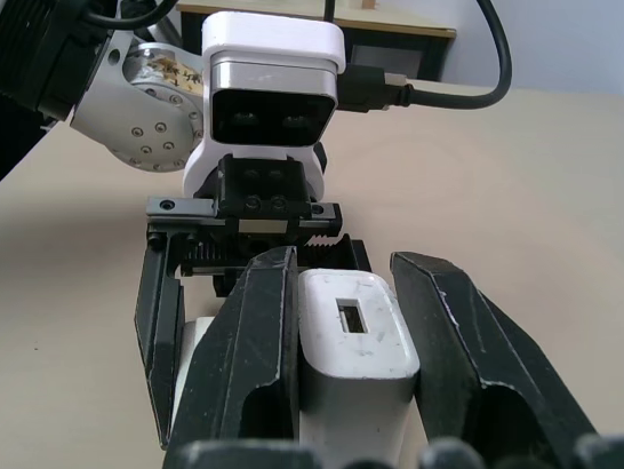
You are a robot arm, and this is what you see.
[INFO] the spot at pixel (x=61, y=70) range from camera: 19.7 cm
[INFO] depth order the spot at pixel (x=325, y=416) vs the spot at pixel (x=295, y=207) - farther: the spot at pixel (x=295, y=207)
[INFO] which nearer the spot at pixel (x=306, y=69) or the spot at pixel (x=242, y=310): the spot at pixel (x=242, y=310)
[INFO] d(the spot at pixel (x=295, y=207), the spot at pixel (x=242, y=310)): 9.8 cm
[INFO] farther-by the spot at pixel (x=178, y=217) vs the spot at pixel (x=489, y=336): 9.8 cm
